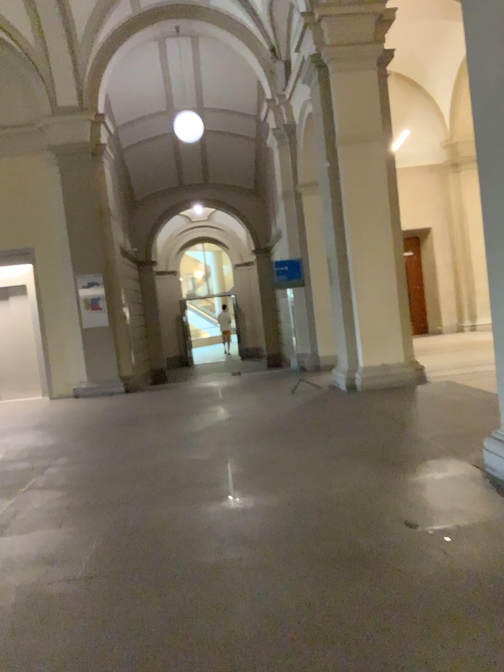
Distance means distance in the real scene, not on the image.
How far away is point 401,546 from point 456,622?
0.63m

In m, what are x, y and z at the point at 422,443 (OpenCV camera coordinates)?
(1.29, 0.83, 4.27)

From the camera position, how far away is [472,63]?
325 centimetres

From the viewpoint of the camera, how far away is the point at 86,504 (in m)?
3.77

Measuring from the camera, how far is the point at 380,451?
422 centimetres

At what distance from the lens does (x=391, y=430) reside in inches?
188

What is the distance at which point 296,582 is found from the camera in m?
2.41

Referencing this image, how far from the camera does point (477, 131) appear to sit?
10.8 feet

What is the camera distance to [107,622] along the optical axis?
2.27 m

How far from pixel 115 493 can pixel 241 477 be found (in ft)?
2.90

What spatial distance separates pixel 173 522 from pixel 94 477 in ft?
4.31

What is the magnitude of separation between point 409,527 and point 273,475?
131 centimetres

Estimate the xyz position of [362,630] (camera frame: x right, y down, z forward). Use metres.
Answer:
(0.39, 1.06, 2.02)

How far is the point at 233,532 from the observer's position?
303cm

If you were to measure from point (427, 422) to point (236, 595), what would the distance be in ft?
9.76

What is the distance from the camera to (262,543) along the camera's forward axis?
2.85 meters

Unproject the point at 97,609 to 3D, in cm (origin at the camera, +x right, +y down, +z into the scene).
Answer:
(-66, 116, 238)
